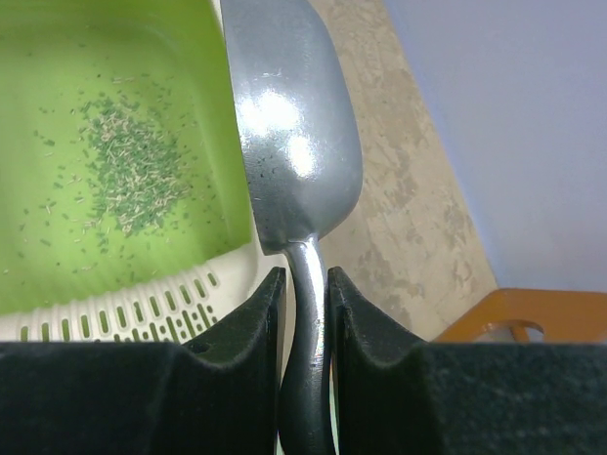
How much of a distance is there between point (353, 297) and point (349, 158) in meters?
0.045

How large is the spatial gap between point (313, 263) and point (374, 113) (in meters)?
0.439

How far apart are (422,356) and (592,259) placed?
0.553 m

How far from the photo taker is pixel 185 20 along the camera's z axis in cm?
37.3

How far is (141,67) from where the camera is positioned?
39.4 centimetres

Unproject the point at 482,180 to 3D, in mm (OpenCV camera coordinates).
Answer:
(256, -68, 544)

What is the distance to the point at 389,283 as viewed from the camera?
49.6 cm

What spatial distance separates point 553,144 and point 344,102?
435 mm

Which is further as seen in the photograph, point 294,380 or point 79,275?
point 79,275

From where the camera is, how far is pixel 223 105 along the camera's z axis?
40.2 centimetres

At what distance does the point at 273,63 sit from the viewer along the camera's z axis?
11.4 cm

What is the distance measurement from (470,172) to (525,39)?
182 millimetres

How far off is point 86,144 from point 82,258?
4.26 inches

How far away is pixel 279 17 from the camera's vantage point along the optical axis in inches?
4.66

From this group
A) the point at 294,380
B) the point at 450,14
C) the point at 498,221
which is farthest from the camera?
the point at 498,221

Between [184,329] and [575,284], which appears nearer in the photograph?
[184,329]

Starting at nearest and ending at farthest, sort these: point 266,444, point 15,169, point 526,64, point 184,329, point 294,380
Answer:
point 266,444 → point 294,380 → point 184,329 → point 15,169 → point 526,64

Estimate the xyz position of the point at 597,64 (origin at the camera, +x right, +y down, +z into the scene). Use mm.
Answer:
(302, -167, 386)

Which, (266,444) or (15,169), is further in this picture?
(15,169)

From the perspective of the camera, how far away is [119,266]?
0.363 meters

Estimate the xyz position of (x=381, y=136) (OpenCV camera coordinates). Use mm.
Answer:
(106, -124, 520)

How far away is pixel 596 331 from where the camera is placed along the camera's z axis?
0.389m

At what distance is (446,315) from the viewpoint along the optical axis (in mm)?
529
